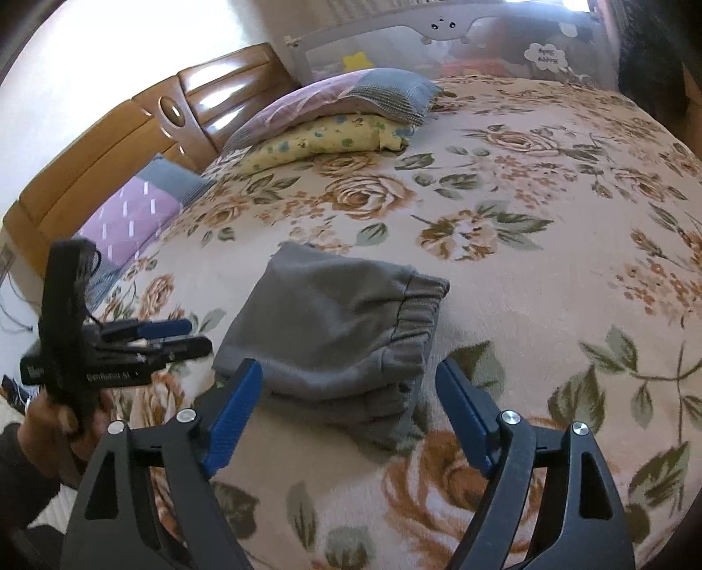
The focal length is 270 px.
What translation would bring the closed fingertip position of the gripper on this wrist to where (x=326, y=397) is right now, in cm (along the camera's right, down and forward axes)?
(-1.5, 3.2, 3.1)

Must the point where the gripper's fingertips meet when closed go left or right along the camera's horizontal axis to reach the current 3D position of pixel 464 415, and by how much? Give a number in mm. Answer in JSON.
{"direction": "right", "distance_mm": 41}

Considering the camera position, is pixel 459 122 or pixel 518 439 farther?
pixel 459 122

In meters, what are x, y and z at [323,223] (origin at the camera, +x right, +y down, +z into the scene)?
(-0.038, -0.099, 0.404)

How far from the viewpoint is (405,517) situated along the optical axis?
0.404 ft

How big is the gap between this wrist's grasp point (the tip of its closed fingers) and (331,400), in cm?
5.4

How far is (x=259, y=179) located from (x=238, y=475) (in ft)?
2.213

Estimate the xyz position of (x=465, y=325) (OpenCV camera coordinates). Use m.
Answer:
(0.100, 0.031, 0.214)

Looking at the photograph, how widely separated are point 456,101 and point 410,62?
0.789m

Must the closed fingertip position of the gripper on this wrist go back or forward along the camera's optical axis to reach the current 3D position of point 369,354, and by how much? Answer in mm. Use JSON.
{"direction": "forward", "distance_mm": 40}

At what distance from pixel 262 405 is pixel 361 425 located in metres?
0.104

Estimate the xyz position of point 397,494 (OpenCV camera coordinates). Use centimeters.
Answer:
(3.2, 13.5, 13.7)

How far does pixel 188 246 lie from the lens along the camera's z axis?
0.552 meters

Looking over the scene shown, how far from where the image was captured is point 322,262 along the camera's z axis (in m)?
0.229

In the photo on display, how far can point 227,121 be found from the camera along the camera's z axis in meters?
1.076

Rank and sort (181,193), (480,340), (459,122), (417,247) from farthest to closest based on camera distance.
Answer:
(181,193)
(459,122)
(417,247)
(480,340)

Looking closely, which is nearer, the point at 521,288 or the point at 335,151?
the point at 521,288

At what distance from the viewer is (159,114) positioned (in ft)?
2.544

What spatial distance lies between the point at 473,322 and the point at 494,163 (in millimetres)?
313

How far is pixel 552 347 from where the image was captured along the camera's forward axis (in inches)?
6.59

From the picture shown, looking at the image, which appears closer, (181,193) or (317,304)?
(317,304)

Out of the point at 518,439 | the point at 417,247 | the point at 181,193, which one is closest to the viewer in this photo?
the point at 518,439

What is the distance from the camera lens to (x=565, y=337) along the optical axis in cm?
16.7

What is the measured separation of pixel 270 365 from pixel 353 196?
1.048 ft

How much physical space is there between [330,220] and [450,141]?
0.308 metres

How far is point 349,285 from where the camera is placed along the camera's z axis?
0.208m

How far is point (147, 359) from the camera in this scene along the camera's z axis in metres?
0.141
